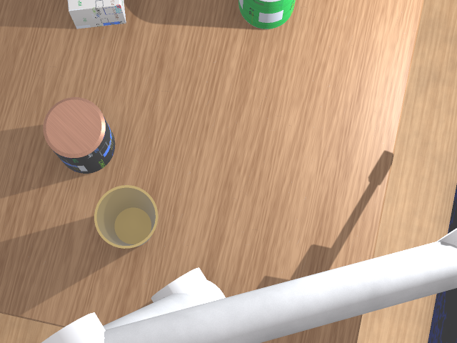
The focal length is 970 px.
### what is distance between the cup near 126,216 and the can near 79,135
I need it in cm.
14.2

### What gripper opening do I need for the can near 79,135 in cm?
7.0

